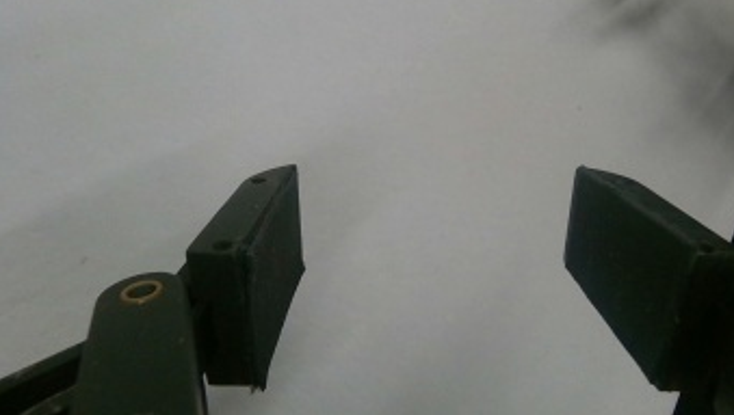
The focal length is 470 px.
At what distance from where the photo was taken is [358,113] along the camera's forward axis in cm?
18.7

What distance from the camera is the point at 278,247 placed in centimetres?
9.0

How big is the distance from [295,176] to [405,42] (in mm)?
127

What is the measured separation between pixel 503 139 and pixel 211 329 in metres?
0.172

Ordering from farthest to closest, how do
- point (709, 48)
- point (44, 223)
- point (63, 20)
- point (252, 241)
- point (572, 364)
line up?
point (709, 48), point (572, 364), point (63, 20), point (44, 223), point (252, 241)

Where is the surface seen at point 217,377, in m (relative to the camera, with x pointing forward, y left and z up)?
(0.078, 0.024, -0.027)

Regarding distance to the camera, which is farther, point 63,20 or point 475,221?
point 475,221

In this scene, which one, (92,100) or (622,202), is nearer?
(622,202)

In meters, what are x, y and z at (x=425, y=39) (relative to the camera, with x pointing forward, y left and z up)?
(0.218, -0.028, 0.079)

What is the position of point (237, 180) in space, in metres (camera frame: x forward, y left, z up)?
(0.157, 0.043, 0.009)

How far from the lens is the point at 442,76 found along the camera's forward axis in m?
0.213

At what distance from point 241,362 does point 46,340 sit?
7.6cm

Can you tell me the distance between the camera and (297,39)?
0.189 meters

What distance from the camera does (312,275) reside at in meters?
0.155

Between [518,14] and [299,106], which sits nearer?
[299,106]

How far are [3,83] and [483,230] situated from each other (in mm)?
168

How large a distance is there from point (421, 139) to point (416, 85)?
27 mm

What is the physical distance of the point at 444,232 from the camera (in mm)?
182

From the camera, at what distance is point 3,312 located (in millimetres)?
121

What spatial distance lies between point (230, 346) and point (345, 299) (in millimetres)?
83

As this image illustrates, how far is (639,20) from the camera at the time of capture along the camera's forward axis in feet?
1.011

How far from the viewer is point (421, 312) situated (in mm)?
165

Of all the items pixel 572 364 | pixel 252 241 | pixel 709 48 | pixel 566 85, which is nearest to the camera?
pixel 252 241
